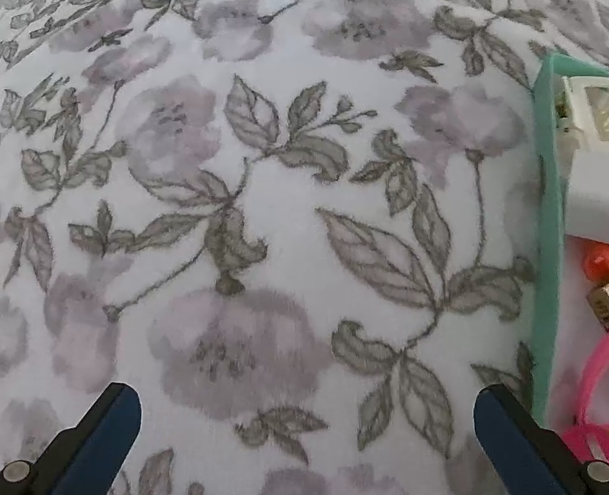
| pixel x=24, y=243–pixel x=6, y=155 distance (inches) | 3 |
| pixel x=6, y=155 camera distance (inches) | 9 |
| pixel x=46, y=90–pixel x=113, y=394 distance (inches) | 10 |
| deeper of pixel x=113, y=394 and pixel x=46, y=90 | pixel x=46, y=90 |
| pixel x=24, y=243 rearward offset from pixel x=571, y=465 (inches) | 5 |
